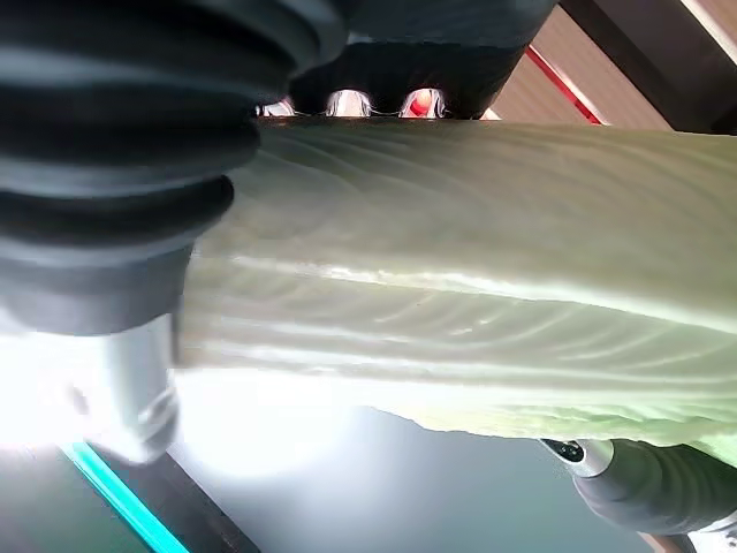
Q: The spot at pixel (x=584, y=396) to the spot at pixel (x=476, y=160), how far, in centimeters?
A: 6.5
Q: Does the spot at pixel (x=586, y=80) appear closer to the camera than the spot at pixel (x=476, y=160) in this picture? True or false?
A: False.
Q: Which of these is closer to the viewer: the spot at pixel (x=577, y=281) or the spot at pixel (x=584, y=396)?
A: spot at pixel (x=577, y=281)
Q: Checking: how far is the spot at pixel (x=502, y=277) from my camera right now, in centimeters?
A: 7.1
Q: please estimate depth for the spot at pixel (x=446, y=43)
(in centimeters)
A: 7.4
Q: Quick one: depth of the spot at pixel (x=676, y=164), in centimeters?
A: 7.5
